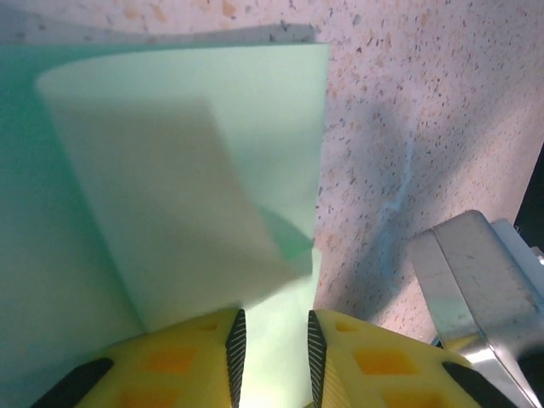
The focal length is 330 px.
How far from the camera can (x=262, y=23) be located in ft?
0.230

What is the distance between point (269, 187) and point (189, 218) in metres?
0.023

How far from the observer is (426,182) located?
170 mm

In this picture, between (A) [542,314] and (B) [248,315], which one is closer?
(A) [542,314]

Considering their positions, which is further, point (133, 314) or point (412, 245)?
point (412, 245)

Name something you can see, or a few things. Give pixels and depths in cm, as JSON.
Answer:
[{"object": "paper", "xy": [188, 162], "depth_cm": 6.6}]

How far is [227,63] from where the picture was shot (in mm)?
65

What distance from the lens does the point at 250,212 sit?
8.2 cm

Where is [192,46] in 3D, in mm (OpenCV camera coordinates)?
(-15, -29, 61)

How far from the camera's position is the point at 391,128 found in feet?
0.411

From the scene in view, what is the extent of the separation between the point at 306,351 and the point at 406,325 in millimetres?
141

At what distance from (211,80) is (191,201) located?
0.96 inches

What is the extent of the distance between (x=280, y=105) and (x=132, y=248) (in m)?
0.046

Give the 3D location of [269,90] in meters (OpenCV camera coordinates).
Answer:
(0.000, -0.026, 0.075)

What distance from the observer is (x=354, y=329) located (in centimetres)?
7.5

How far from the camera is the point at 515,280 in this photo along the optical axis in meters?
0.076

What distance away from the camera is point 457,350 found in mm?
78

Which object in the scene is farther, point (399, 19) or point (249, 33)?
point (399, 19)
